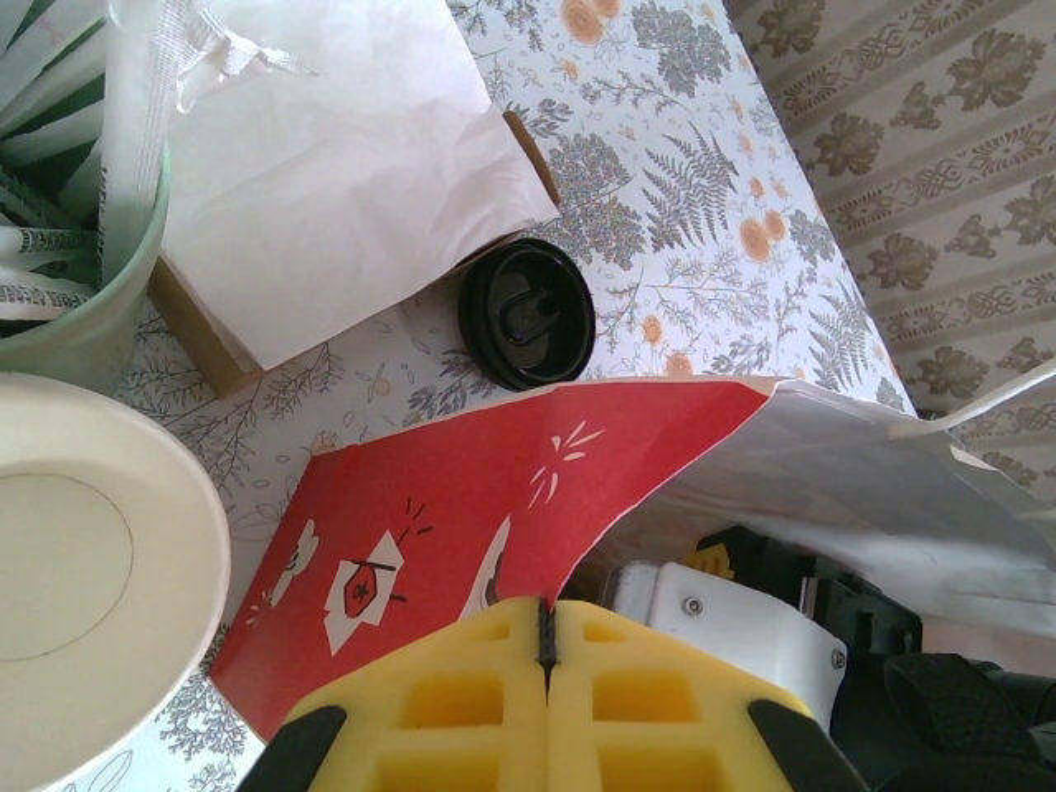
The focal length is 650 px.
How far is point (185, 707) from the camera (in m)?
0.275
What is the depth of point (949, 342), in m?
0.708
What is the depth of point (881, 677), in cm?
18.9
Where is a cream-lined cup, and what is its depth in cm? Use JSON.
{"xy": [83, 563], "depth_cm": 22.4}
